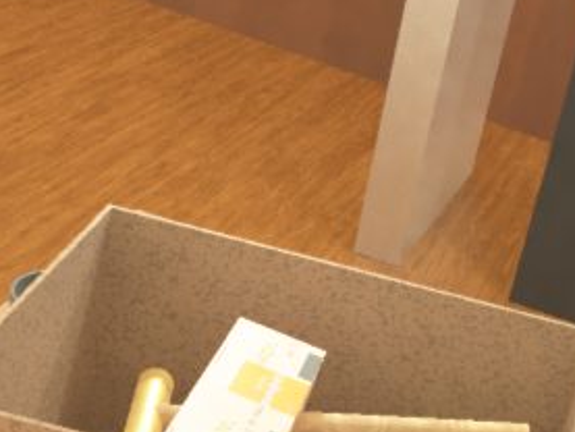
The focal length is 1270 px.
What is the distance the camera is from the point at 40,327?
927mm

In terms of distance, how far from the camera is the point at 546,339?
0.981 meters

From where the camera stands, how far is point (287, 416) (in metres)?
0.867

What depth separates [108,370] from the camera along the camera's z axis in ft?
3.570

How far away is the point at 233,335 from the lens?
37.15 inches

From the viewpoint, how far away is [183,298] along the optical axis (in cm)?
104.4

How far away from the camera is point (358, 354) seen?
1026 mm

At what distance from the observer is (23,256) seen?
2846mm

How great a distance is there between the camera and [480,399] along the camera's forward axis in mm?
1015
